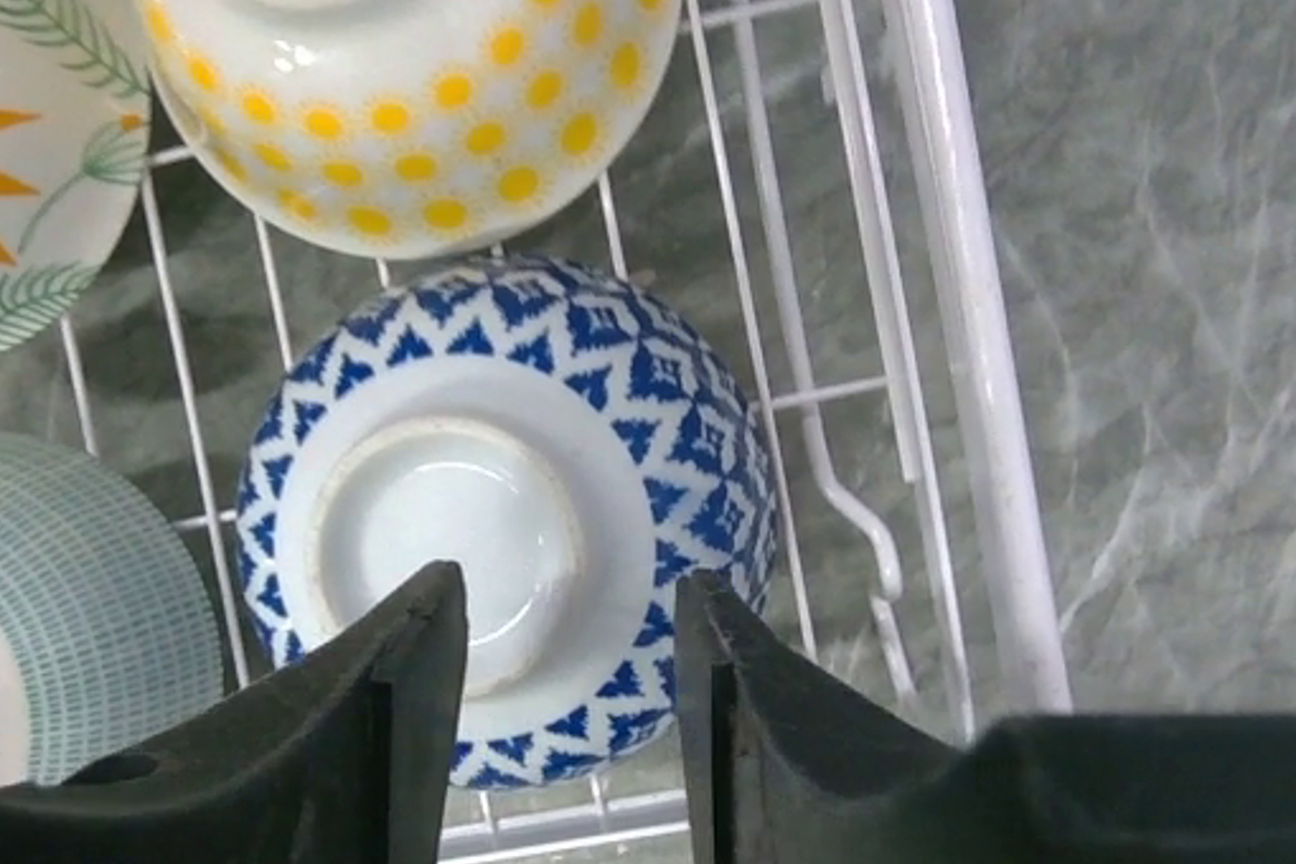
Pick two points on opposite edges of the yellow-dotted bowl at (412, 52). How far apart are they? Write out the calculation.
Actual size ≈ 10.1 cm
Edge pixels: (153, 59), (667, 59)
Size in pixels = 667 - 153 = 514 px
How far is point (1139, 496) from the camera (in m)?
0.253
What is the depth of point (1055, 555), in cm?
25.6
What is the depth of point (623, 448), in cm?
17.1
